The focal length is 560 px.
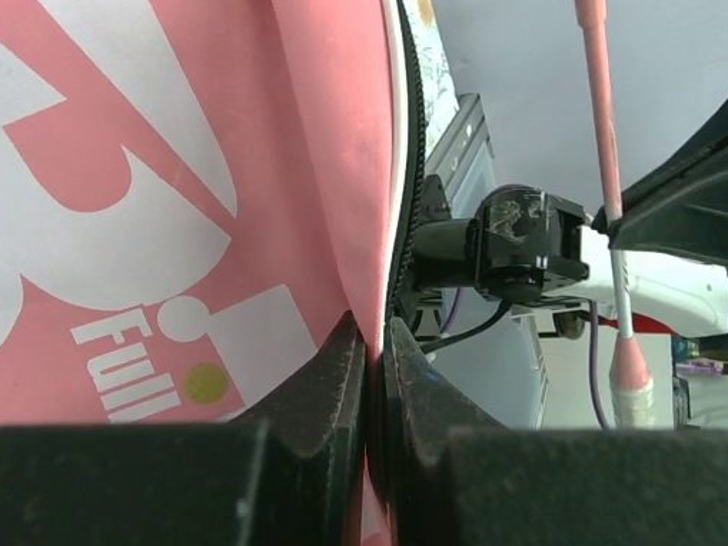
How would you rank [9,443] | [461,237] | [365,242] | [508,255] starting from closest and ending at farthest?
1. [9,443]
2. [365,242]
3. [508,255]
4. [461,237]

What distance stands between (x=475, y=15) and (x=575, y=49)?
0.399 feet

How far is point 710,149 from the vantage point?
0.792ft

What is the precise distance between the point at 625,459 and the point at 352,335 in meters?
0.09

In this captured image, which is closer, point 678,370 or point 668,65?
point 668,65

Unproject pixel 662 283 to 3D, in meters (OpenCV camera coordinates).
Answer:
(0.259, 0.009, 0.475)

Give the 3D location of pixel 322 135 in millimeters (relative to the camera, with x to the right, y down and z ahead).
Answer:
(-9, -30, 122)

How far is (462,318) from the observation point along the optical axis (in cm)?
64.1

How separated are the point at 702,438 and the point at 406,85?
9.6 cm

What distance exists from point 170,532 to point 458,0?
2.281 feet

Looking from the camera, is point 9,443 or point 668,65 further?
point 668,65

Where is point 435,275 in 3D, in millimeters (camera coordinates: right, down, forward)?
(64, 2, 499)

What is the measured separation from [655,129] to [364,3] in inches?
25.57

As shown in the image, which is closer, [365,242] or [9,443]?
[9,443]

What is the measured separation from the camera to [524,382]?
34.08 inches

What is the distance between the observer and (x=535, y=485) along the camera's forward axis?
3.3cm

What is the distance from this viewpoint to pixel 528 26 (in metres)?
0.63

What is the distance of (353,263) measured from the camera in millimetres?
119

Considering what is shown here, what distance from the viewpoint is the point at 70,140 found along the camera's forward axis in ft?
0.54

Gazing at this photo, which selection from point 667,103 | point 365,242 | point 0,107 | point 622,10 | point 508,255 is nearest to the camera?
point 365,242

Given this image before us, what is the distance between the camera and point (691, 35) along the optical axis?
1.878ft

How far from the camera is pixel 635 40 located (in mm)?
596

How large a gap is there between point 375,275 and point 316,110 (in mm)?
38
